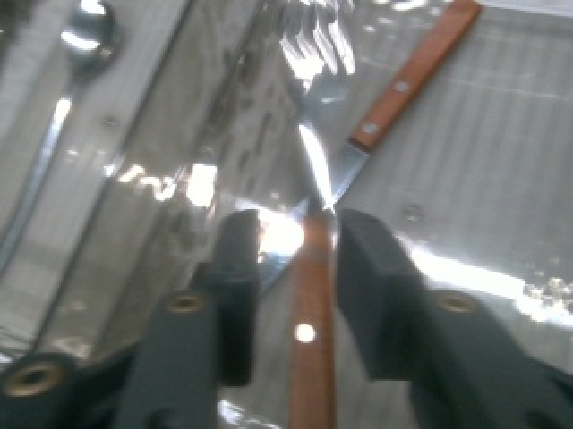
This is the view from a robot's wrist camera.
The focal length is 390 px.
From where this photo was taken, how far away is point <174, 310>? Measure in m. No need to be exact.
Somewhere near 0.07 m.

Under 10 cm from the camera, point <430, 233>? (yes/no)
no

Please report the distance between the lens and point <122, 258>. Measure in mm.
I'd say 146 mm.

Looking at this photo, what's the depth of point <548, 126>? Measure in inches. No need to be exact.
Approximately 8 in.

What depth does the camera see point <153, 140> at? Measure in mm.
Point <153, 140> sits about 146 mm away.

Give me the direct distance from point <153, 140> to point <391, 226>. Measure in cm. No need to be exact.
Looks like 11 cm.

